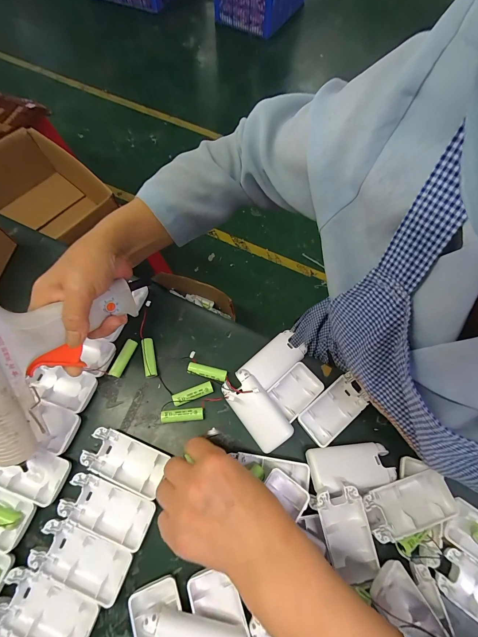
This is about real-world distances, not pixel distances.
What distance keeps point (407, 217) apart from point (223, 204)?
0.689 feet

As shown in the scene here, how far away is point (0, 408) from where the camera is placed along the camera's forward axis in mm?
243

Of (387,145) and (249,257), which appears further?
(249,257)

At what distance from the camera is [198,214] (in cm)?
32.9

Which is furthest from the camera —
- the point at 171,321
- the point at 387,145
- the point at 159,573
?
the point at 171,321

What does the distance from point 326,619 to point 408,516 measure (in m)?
0.159

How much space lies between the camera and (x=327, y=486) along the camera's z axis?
0.931 ft

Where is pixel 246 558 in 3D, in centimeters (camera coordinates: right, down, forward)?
(0.6, 17.7, 19.9)

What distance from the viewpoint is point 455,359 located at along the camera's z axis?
18.4 cm

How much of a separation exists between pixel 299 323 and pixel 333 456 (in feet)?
0.799

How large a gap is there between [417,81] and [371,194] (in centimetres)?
6.8

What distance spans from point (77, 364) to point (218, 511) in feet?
0.677

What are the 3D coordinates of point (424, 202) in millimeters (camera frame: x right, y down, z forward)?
(131, -81, 193)

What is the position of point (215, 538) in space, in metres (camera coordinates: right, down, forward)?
(-0.018, 0.168, 0.207)

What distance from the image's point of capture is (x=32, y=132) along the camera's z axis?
2.329 ft

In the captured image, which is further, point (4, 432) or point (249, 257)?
point (249, 257)

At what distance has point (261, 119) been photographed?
28.0cm

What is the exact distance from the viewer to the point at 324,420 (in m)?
0.333

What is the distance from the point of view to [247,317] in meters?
1.187

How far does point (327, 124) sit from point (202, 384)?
0.296 meters

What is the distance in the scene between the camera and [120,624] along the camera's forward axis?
0.260 metres

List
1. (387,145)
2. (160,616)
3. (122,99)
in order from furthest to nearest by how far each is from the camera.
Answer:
1. (122,99)
2. (160,616)
3. (387,145)

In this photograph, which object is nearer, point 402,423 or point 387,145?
point 387,145
